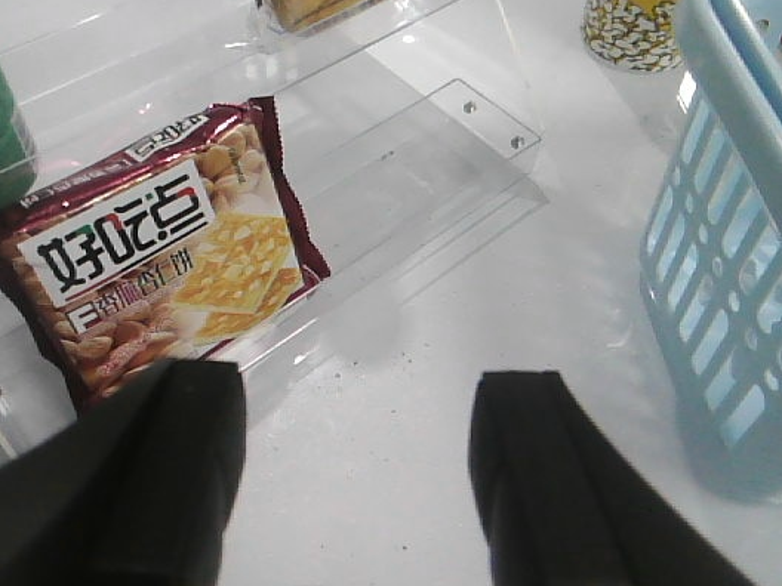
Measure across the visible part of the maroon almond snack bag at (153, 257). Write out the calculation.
True size ≈ 13.6 cm
Edge pixels: (26, 321), (289, 190)
Size in pixels = √((289 - 26)² + (321 - 190)²) = 294 px
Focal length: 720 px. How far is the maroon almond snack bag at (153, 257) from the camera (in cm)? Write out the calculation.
Depth = focal length · true size / size in pixels = 720 · 13.6 / 294 = 33.3 cm
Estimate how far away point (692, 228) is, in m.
0.36
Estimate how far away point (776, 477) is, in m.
0.32
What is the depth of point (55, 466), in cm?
8.2
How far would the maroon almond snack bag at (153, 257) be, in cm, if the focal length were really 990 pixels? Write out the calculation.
Depth = focal length · true size / size in pixels = 990 · 13.6 / 294 = 45.8 cm
